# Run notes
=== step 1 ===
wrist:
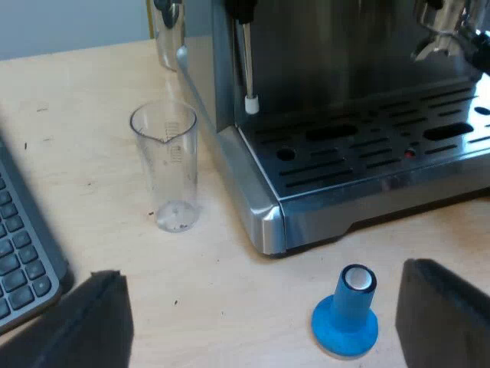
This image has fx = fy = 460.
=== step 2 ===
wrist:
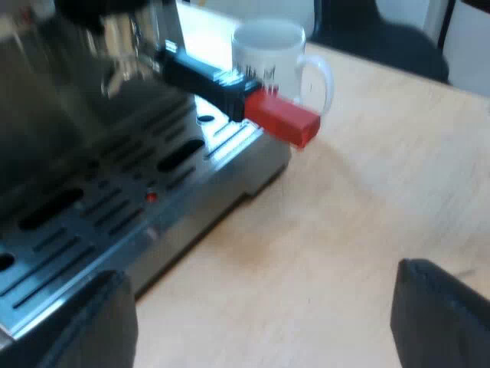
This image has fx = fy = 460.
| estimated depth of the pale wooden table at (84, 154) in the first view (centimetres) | 51.2 |
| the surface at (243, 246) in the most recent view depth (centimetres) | 41.5 |
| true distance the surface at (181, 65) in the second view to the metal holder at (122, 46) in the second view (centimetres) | 5.0 |
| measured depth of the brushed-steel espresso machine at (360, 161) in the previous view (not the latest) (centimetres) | 42.5 |
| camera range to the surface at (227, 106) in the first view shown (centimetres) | 44.5 |
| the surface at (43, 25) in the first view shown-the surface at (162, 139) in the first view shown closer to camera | surface at (162, 139) in the first view shown |
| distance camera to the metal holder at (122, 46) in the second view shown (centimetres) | 33.4 |
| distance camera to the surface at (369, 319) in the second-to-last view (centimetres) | 35.5 |
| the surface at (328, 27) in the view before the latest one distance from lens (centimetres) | 42.6 |
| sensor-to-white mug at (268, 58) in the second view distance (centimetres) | 48.2 |
